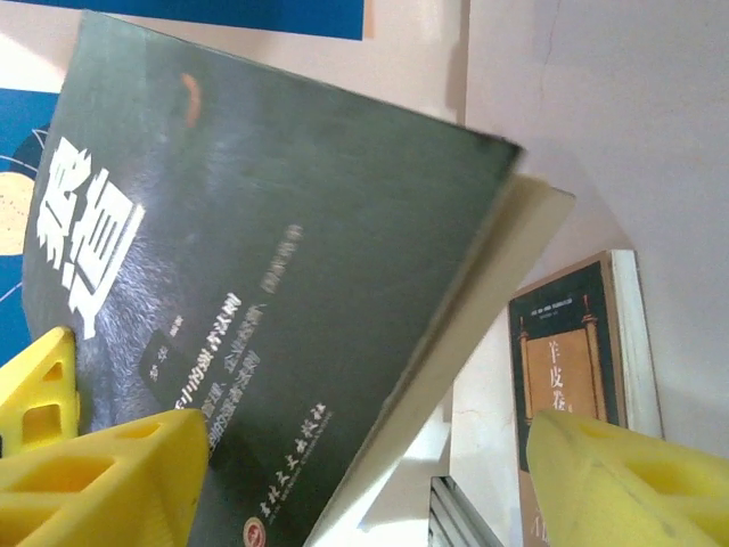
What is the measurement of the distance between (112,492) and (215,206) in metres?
0.061

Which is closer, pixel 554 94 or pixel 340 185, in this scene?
pixel 340 185

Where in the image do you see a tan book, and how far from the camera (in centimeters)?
(566, 376), 30.3 centimeters

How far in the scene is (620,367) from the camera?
0.252 meters

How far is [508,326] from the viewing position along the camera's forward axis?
425 mm

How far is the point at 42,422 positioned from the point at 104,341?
0.102ft

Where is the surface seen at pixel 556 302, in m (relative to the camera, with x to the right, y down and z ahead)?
(0.139, 0.021, 0.319)

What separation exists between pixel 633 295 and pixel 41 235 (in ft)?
0.991

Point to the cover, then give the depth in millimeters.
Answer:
[262,296], 91 millimeters

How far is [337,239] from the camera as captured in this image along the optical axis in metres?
0.081

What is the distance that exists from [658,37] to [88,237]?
0.311m

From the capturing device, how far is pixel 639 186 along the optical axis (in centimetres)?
26.6

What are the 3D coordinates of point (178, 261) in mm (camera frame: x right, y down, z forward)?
(-46, -3, 111)

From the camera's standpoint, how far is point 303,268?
0.279ft

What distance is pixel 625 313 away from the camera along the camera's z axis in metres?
0.257

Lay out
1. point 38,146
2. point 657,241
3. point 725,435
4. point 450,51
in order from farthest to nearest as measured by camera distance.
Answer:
point 450,51
point 38,146
point 657,241
point 725,435

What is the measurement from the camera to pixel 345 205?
0.261ft

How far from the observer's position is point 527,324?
1.181 feet

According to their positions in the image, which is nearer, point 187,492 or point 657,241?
point 187,492
